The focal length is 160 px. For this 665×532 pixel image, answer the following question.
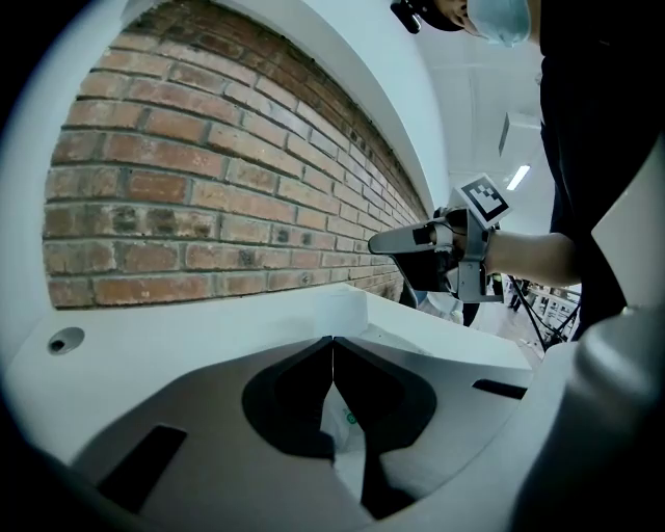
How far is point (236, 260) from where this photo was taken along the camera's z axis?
306 millimetres

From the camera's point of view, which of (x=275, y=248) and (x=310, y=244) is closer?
(x=275, y=248)

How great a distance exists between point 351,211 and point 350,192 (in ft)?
0.234

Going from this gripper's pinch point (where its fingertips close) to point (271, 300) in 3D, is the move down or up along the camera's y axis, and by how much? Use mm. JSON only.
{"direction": "down", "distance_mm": 38}

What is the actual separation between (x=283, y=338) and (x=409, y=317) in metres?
0.340

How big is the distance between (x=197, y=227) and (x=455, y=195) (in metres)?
0.416

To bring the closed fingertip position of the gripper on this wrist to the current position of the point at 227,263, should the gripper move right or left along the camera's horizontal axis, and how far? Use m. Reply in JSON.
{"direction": "left", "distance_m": 0.232}

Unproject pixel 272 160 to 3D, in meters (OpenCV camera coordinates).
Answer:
(-0.142, -0.240, 0.313)

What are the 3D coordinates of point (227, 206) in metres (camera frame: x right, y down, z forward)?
(-0.213, -0.114, 0.267)

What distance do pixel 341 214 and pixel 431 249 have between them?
40.0 centimetres

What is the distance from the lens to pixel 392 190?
0.852m

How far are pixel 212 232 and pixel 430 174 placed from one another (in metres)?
1.421

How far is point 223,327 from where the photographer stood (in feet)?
0.721

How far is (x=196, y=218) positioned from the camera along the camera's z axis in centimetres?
22.9

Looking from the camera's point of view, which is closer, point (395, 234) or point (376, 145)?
point (395, 234)

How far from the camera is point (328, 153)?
17.11 inches

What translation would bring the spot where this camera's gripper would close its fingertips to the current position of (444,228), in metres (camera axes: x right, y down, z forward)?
(0.126, -0.096, 0.055)

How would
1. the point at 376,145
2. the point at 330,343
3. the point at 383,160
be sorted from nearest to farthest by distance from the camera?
1. the point at 330,343
2. the point at 376,145
3. the point at 383,160

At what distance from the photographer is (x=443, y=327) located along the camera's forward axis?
14.09 inches

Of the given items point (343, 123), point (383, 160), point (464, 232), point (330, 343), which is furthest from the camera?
point (383, 160)

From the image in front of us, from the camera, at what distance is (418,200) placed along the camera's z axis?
136.4 cm

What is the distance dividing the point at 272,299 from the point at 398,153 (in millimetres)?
911

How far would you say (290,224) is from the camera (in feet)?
1.296

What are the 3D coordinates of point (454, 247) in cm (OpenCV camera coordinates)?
(15.0, -1.9, 16.7)

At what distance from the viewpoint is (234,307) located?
28.8 cm

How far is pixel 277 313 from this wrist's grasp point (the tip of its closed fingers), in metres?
0.246

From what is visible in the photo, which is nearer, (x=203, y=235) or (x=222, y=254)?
(x=203, y=235)
